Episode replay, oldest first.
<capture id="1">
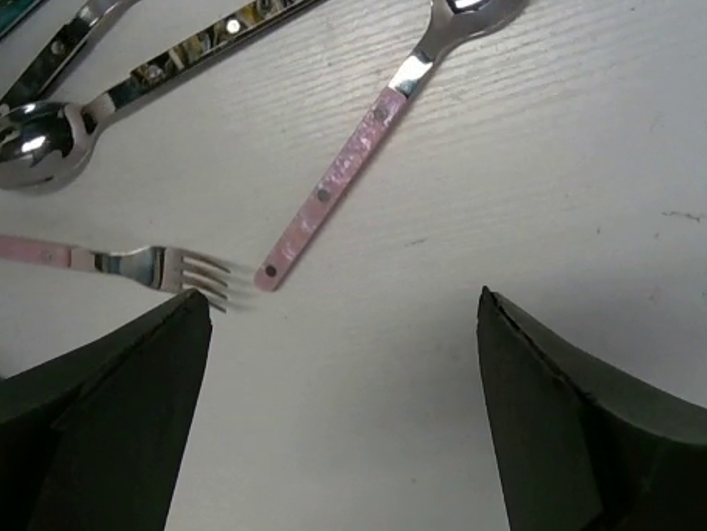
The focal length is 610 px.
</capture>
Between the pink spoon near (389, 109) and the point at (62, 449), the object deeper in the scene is the pink spoon near (389, 109).
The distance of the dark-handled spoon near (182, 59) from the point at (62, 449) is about twenty-five centimetres.
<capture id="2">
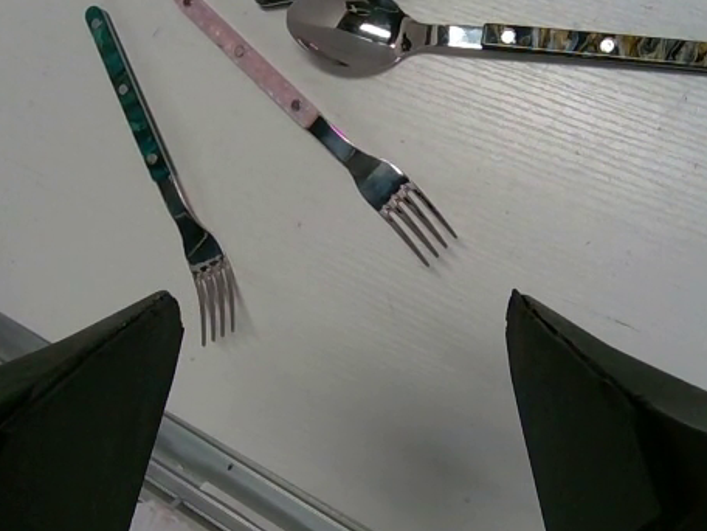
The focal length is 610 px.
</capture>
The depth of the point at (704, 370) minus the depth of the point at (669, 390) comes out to nineteen centimetres.
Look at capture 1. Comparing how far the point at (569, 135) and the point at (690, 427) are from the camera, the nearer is the point at (690, 427).
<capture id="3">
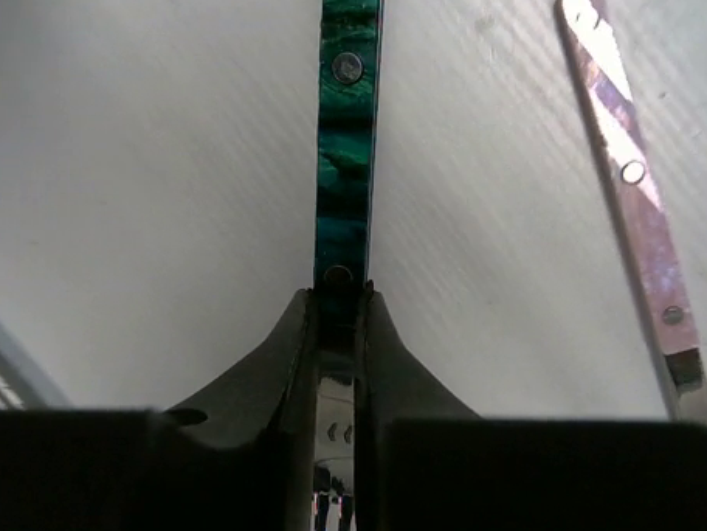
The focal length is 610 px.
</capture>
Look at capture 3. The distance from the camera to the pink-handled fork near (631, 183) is eighteen centimetres.
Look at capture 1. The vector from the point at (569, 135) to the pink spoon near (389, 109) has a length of eight centimetres.
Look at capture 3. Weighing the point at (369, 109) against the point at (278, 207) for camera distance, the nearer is the point at (369, 109).
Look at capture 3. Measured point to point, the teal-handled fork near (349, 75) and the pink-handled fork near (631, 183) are ten centimetres apart.
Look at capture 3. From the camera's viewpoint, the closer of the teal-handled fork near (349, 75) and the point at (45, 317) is the teal-handled fork near (349, 75).
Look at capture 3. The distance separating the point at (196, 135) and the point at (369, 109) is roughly ten centimetres.
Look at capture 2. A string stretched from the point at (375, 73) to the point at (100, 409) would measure twenty-five centimetres.
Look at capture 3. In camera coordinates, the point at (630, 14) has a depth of seventeen centimetres.
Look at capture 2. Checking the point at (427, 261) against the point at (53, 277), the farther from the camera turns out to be the point at (53, 277).
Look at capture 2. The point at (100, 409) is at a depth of eleven centimetres.
